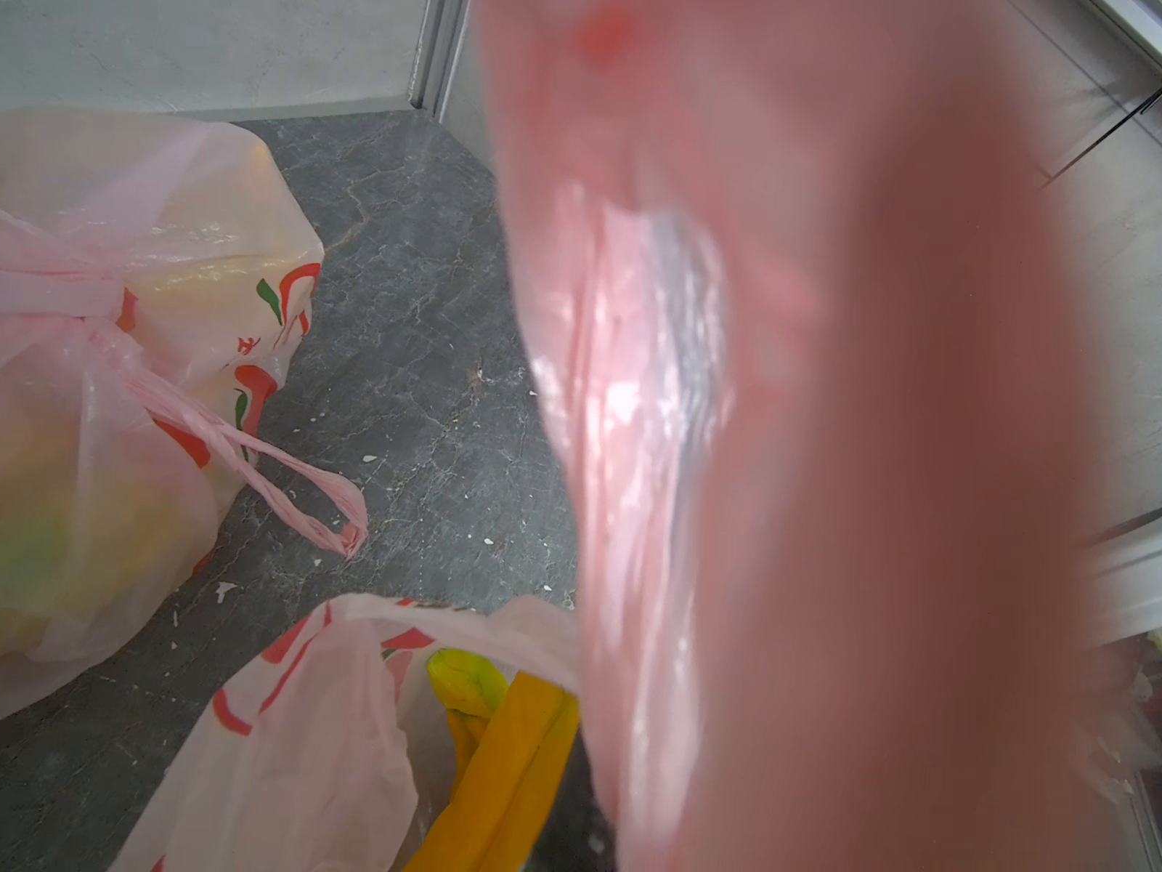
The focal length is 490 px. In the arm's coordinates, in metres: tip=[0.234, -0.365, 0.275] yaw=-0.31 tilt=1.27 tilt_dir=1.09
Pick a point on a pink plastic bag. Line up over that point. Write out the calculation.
Pink plastic bag: pixel (126, 249)
Spot straight below the gripper: (394, 828)
Gap right in the picture ≈ -0.190 m
Gap up in the picture ≈ 0.166 m
Picture right, in the arm's axes = (cos(yaw), sin(yaw)) = (cos(-0.31), sin(-0.31)) = (0.952, -0.305)
Picture up, in the arm's axes = (-sin(yaw), cos(yaw)) = (0.305, 0.952)
Move = gap right × picture right + gap up × picture up = -0.190 × (0.952, -0.305) + 0.166 × (0.305, 0.952) = (-0.130, 0.216) m
Goal = tip + move = (0.234, -0.365) + (-0.130, 0.216) = (0.104, -0.149) m
Distance to move = √((-0.130)² + 0.216²) = 0.252 m
Lined up to begin with (within 0.02 m)? 0.252 ≥ 0.02, so no
